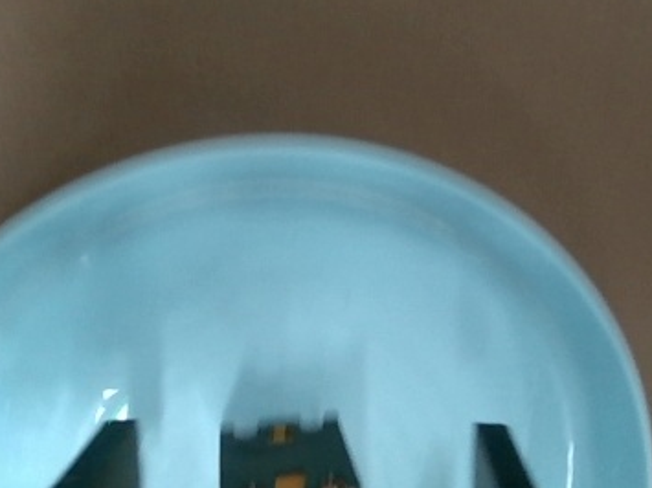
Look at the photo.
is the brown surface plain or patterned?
plain, no obvious pattern
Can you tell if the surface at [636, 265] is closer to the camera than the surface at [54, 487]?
No.
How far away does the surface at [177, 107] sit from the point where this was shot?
6.4 inches.
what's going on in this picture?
a close, slightly blurry view of a shiny light blue round dish on a brown surface, with dark gripper parts poking in at the bottom edge.
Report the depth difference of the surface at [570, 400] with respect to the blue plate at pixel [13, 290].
1.0 inches.
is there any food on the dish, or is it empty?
no food visible on it
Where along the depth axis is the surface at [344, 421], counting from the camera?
7.0 inches.
